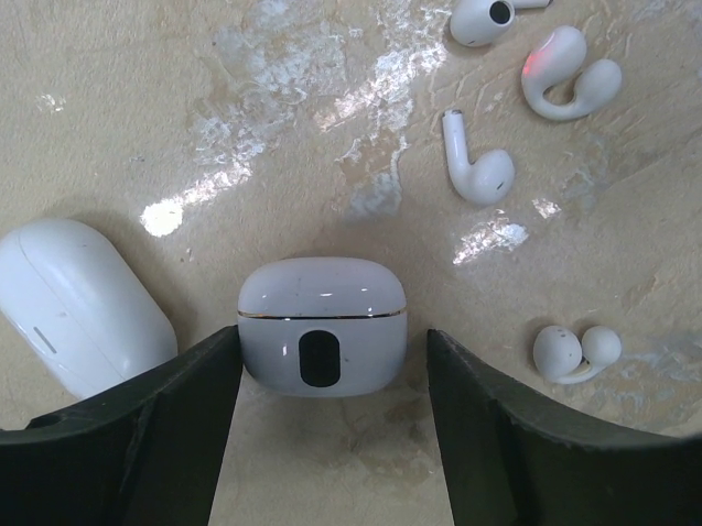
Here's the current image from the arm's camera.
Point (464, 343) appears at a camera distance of 15.1 centimetres.
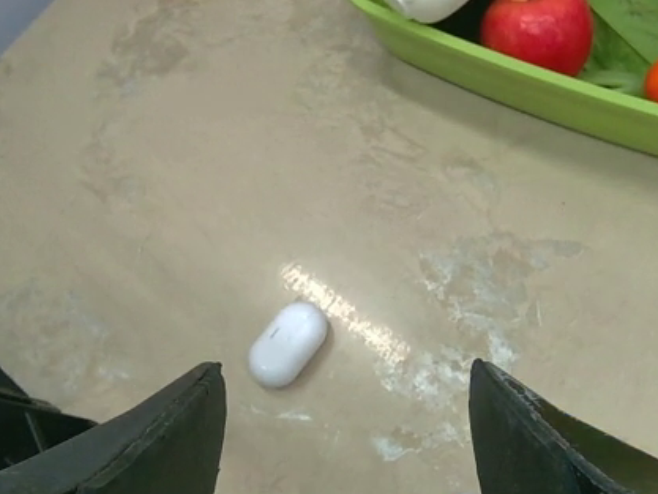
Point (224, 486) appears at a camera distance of 42.3 centimetres.
